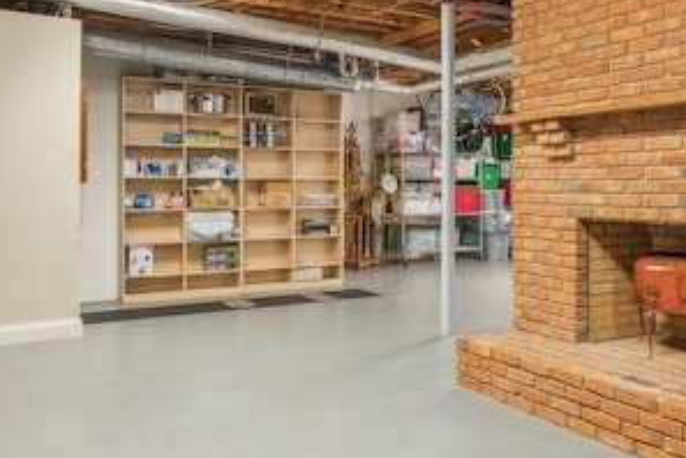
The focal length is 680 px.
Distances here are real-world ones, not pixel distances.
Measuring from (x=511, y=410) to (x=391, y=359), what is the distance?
1312 millimetres

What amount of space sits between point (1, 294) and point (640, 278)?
468cm

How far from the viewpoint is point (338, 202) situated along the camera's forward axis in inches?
339

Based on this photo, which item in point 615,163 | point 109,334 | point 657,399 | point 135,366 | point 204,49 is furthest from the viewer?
point 204,49

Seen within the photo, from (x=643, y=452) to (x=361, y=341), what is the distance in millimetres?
2742

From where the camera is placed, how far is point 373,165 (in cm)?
1084

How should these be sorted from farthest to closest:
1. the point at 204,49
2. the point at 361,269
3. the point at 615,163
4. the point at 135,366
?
the point at 361,269 > the point at 204,49 > the point at 135,366 > the point at 615,163

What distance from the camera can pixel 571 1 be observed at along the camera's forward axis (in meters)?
3.77

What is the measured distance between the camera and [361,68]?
29.5ft

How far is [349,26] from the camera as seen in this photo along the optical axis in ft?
24.9

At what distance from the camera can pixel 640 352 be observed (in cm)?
369

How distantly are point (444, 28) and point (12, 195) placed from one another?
3651 millimetres

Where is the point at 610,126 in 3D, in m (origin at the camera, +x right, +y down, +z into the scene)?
(1.46, -0.56, 3.55)

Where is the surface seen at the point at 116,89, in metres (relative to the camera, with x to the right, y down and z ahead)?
(-2.44, -1.55, 7.58)

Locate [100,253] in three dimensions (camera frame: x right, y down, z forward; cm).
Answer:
(-258, 24, 762)

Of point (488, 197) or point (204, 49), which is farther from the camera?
point (488, 197)

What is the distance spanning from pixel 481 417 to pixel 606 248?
124 centimetres

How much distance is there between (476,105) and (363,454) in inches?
297

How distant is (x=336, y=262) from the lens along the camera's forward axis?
8758 millimetres

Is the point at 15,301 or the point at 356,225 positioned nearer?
the point at 15,301

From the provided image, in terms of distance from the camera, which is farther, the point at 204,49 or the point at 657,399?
the point at 204,49

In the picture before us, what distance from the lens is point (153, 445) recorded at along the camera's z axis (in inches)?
132

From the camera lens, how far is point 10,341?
557 centimetres
